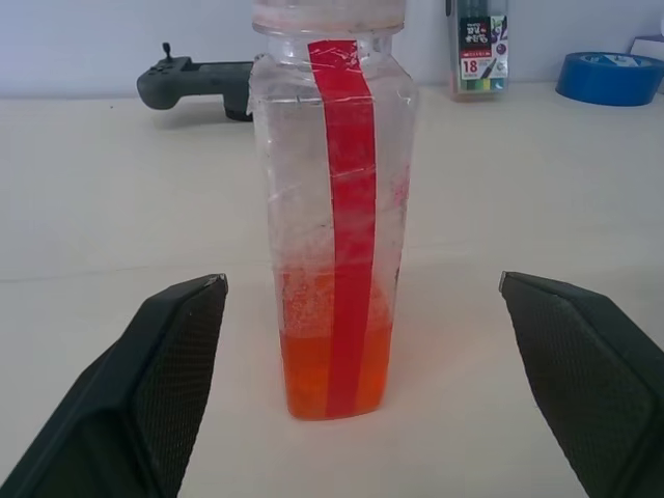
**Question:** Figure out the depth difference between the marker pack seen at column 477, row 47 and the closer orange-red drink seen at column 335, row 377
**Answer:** Roughly 374 millimetres farther from the camera.

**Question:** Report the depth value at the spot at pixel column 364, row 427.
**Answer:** 162 millimetres from the camera.

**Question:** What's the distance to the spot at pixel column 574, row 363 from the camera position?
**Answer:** It's roughly 73 millimetres from the lens.

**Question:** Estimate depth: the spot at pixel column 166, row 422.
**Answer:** Approximately 66 millimetres.

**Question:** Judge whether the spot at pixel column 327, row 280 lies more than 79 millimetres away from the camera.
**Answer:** yep

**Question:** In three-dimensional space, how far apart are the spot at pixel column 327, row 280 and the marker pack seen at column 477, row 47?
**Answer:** About 517 millimetres, straight-line.

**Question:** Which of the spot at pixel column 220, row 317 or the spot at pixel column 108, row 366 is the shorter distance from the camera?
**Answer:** The spot at pixel column 108, row 366.

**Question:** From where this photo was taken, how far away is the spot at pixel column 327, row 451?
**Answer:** Roughly 153 millimetres.

